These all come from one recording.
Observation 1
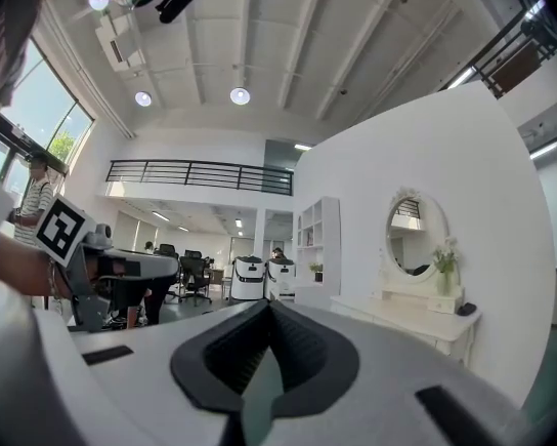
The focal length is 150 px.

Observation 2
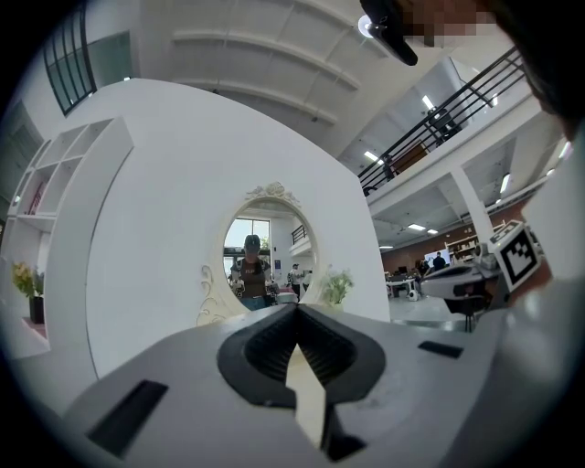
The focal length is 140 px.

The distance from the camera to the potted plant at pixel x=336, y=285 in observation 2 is 1.9 ft.
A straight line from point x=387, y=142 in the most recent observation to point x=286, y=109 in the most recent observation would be 12.3 ft long.
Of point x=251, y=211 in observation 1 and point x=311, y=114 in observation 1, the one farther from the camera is point x=311, y=114 in observation 1.
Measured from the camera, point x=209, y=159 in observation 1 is 13.2 ft away.
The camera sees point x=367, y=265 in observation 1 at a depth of 4.4 ft.
